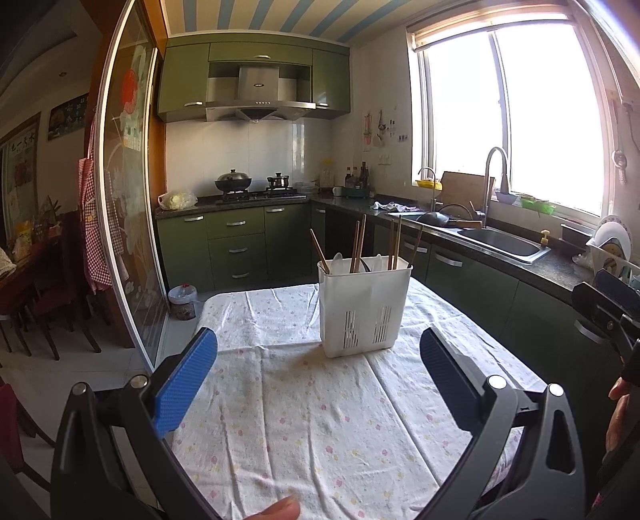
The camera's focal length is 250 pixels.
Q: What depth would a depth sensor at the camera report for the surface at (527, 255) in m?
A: 0.81 metres.
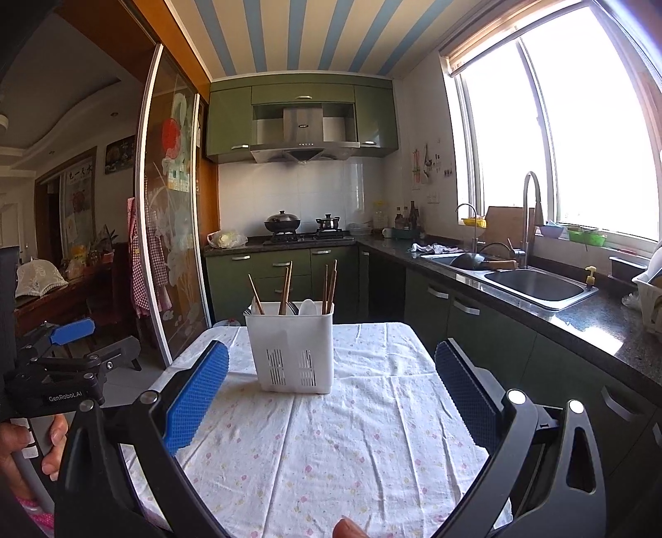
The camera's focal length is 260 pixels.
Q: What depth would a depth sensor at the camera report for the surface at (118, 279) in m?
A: 1.35 metres.
